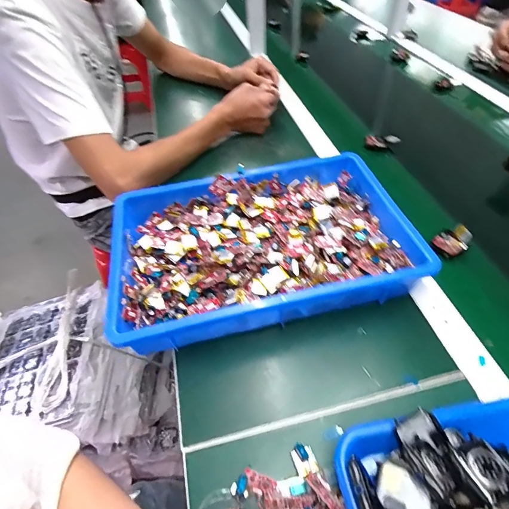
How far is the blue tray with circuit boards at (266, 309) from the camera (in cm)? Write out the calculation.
Endpoints: (104, 322), (438, 256)
Actual size ≈ 45.2 cm
Size in pixels = sqrt((438 - 104)^2 + (322 - 256)^2) = 340 px
Focal length ≈ 350 px
Distance from the camera = focal length * actual size / size in pixels = 350 * 45.2 / 340 = 46.5 cm
